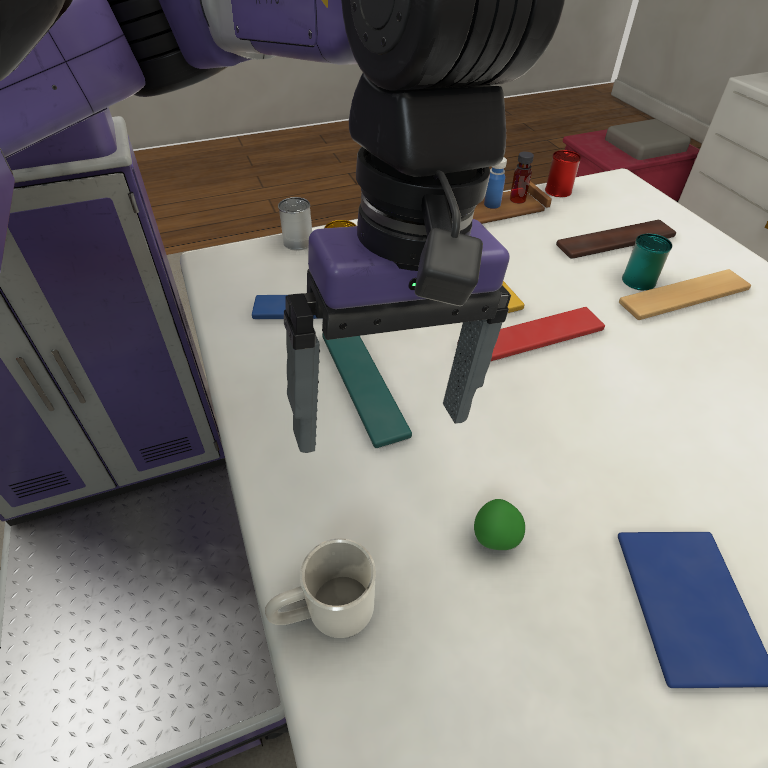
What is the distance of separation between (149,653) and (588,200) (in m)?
1.224

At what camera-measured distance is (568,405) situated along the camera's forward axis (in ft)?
2.368

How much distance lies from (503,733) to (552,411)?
0.376 m

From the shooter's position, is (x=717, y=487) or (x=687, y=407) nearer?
(x=717, y=487)

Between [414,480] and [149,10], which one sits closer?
[149,10]

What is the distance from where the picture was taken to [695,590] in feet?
1.782

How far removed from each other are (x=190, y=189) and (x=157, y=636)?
7.458ft

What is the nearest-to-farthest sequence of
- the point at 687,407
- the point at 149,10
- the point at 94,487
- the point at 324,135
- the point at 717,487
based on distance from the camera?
the point at 149,10 → the point at 717,487 → the point at 687,407 → the point at 94,487 → the point at 324,135

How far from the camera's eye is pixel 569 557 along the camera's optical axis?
57.5cm

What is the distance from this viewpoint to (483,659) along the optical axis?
506mm

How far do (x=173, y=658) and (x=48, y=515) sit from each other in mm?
477

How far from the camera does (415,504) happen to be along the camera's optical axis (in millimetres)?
618

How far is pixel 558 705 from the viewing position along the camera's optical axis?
18.90 inches

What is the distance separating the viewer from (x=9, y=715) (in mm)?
992

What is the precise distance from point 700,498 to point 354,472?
0.391 meters

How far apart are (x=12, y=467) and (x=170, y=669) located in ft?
1.687

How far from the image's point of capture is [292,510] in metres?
0.612

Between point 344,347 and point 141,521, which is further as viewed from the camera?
point 141,521

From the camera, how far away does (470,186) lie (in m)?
0.272

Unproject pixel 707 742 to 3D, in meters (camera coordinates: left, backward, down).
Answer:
(-0.268, -0.462, 0.297)

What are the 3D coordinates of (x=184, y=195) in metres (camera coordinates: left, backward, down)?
(0.971, -2.715, -0.918)

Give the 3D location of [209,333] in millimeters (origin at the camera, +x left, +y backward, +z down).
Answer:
(256, -817, -74)

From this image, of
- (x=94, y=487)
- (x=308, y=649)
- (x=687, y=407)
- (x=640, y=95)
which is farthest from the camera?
(x=640, y=95)
